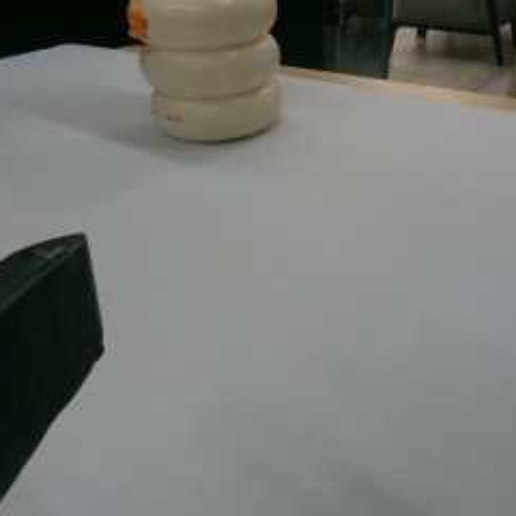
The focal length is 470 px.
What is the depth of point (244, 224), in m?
0.26
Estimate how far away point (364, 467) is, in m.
0.14
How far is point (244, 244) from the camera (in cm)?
24.1
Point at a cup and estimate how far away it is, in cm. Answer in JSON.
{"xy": [209, 72], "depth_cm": 31.2}
